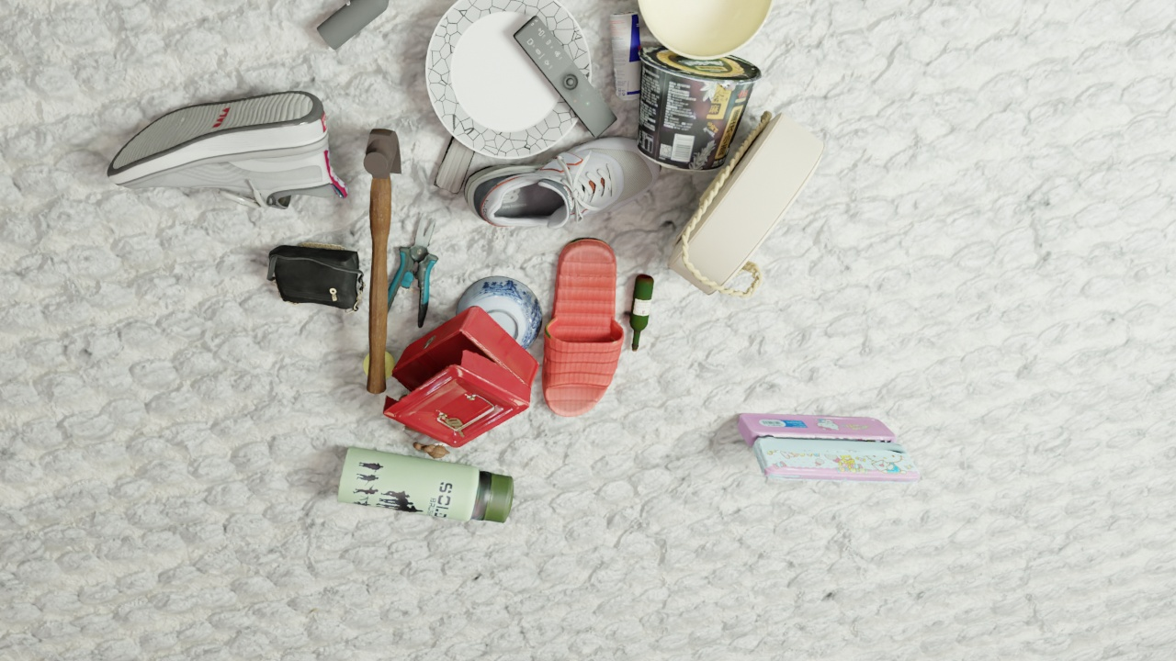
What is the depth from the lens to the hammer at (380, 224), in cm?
99.5
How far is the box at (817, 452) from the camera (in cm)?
113.7
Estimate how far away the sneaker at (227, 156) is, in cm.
95.3
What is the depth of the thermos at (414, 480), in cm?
115.1
